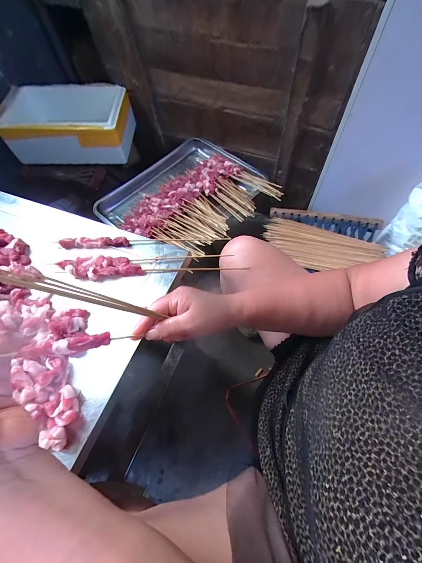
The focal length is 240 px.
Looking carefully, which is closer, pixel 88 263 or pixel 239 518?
pixel 239 518

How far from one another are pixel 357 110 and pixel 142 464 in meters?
1.131

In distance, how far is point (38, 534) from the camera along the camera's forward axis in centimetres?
14.5

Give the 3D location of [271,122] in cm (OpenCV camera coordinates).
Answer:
(20.5, -51.9, 83.5)

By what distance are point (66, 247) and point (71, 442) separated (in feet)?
0.902

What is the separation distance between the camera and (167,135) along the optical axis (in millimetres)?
937

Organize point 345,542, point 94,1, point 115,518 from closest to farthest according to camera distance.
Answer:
1. point 345,542
2. point 115,518
3. point 94,1

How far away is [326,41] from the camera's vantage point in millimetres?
659

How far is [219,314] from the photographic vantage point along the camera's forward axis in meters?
0.299

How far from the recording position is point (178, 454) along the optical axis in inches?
27.24

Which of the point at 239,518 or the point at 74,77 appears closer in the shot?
the point at 239,518

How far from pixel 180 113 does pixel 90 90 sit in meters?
0.282

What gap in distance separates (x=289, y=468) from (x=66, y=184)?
934mm

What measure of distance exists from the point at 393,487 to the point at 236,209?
0.656 metres

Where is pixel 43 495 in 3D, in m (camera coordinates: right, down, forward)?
(-0.114, 0.148, 0.162)

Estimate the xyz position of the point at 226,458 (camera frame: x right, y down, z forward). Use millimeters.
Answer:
(51, 534, 691)

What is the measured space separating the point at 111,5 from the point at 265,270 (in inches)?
27.67

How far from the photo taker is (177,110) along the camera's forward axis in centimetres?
88.1

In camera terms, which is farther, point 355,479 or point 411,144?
point 411,144

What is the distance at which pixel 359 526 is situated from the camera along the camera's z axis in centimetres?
14.7

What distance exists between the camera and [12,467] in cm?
16.7

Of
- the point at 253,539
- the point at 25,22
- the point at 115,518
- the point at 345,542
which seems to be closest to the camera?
the point at 345,542

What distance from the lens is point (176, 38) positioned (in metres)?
0.624
